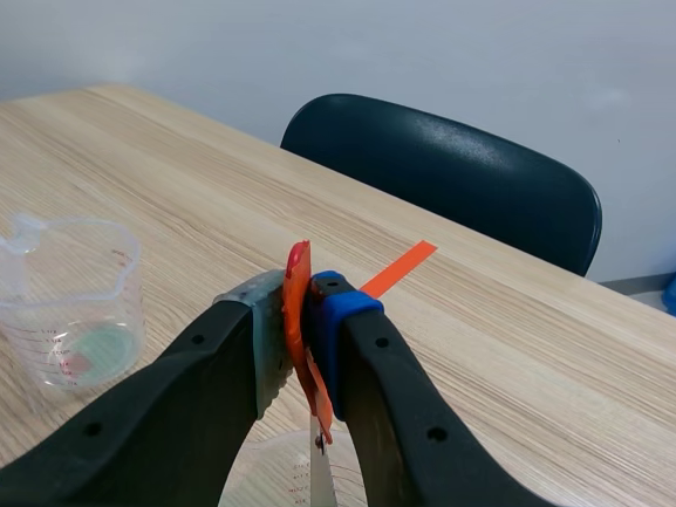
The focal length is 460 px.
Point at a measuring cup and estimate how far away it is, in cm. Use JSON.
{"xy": [56, 283], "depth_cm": 33.6}
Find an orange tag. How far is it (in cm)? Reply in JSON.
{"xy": [291, 310], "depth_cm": 11.0}
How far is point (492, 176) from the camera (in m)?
0.555
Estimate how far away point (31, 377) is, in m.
0.309
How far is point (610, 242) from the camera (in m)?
1.459
